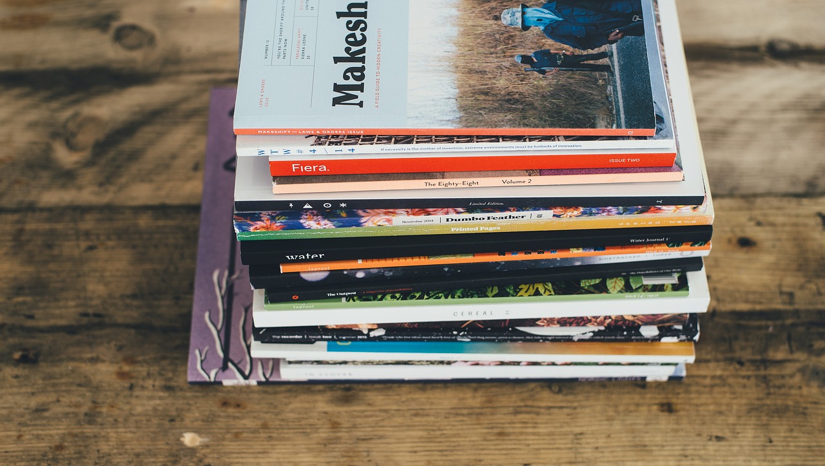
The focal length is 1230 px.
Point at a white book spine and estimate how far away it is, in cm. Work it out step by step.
Location: (486, 312)
Opposite edges: (252, 316), (708, 300)
Size in the image = √((708 - 252)² + (316 - 300)²) = 456 px
True size ≈ 24.8 cm
Distance from the camera = focal length × true size / size in the image = 1230 × 24.8 / 456 = 66.9 cm
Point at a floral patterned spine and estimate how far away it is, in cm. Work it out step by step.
Location: (392, 214)
Opposite edges: (234, 220), (703, 207)
Size in the image = √((703 - 234)² + (220 - 207)²) = 469 px
True size ≈ 24.0 cm
Distance from the camera = focal length × true size / size in the image = 1230 × 24.0 / 469 = 62.9 cm
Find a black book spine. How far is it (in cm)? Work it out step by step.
Location: (461, 245)
Opposite edges: (243, 251), (712, 232)
Size in the image = √((712 - 243)² + (251 - 232)²) = 469 px
True size ≈ 24.6 cm
Distance from the camera = focal length × true size / size in the image = 1230 × 24.6 / 469 = 64.5 cm
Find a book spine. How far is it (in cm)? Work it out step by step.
Location: (477, 225)
Opposite edges: (236, 235), (711, 218)
Size in the image = √((711 - 236)² + (235 - 218)²) = 475 px
True size ≈ 24.6 cm
Distance from the camera = focal length × true size / size in the image = 1230 × 24.6 / 475 = 63.7 cm
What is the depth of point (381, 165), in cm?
61.3
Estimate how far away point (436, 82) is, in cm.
61.3
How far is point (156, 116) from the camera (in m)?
0.782
